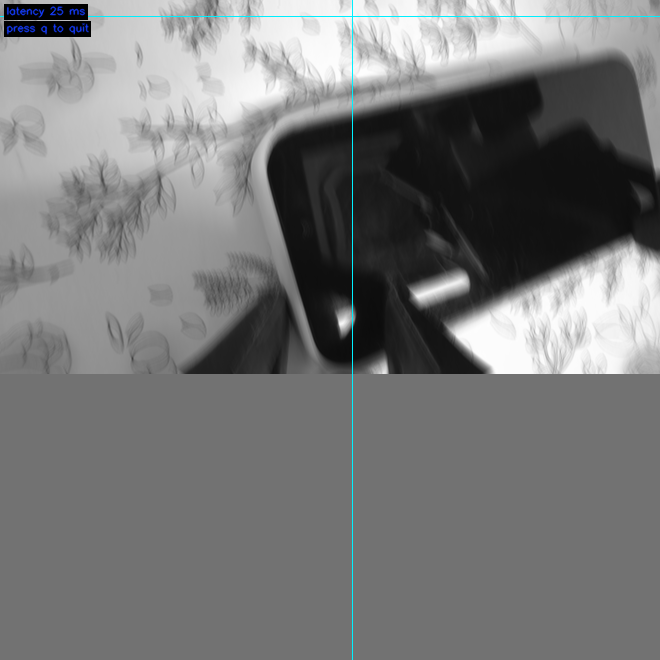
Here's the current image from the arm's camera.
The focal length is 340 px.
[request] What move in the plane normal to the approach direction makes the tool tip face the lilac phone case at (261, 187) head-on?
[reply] left by 2 centimeters and up by 3 centimeters
